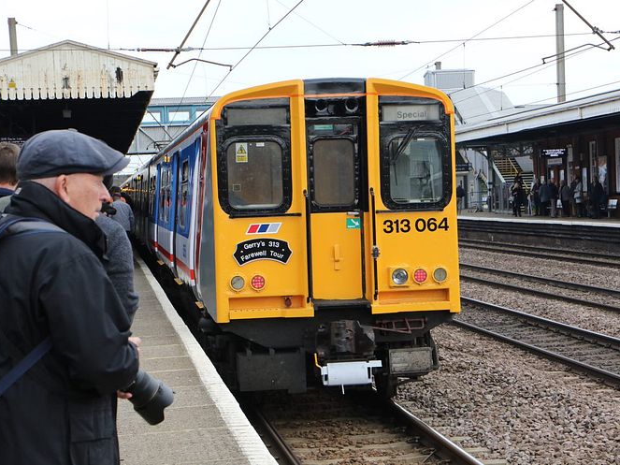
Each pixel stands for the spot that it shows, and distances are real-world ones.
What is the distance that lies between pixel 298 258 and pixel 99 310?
537cm

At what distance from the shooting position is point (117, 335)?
2.48 m

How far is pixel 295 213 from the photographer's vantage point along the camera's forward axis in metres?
7.79

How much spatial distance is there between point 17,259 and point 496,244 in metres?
26.9

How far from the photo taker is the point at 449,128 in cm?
797

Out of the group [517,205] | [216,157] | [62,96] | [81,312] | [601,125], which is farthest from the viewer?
[517,205]

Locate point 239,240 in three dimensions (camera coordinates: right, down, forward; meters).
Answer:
(-0.60, 0.07, 7.76)

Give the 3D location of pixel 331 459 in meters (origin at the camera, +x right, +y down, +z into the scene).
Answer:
(0.17, 1.74, 6.91)

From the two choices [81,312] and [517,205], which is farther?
[517,205]

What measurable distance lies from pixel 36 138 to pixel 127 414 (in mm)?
3844

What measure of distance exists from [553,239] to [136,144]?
26.9 metres

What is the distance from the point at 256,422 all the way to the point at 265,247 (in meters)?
1.63

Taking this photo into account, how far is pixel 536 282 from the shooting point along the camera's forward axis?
17738 millimetres

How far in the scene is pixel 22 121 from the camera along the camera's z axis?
22.1 m

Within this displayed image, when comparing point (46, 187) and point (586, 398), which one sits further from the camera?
point (586, 398)

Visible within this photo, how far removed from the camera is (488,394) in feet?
28.8

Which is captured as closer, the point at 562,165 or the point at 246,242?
the point at 246,242

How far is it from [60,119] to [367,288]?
16.0m

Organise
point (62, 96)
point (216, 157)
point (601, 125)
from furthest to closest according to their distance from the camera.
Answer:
point (601, 125) → point (62, 96) → point (216, 157)

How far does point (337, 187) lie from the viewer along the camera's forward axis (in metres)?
7.89

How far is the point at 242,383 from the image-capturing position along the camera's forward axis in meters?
7.70

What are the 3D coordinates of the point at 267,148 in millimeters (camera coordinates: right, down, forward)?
(-366, -733, 7841)

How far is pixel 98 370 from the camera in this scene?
2.44 meters
